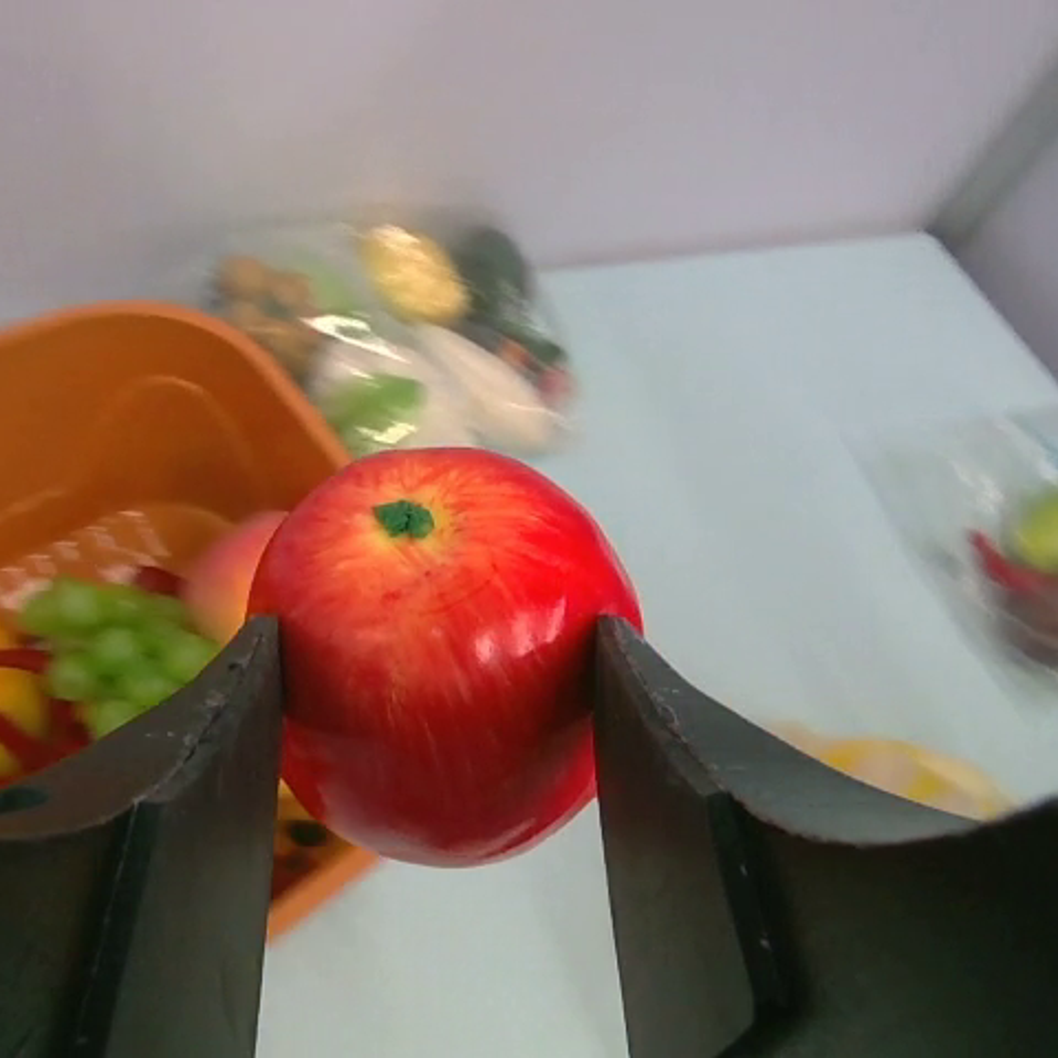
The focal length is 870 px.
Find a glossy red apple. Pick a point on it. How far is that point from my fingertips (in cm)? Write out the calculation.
Where the fingertips would meet: at (442, 630), depth ≈ 14.9 cm
Glossy red apple: at (441, 649), depth ≈ 13.3 cm
Ahead = object depth − fingertip depth = 13.3 − 14.9 = -1.6 cm
Right of the fingertips ≈ 0.0 cm
Down from the fingertips ≈ 0.1 cm
Straight-line distance = √(ahead² + right² + down²) = √((-1.6)² + 0.0² + 0.1²) = 1.6 cm
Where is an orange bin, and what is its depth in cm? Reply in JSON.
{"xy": [31, 441], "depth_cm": 41.8}
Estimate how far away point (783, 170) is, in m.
0.702
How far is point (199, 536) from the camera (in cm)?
49.5
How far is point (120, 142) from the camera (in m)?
0.492
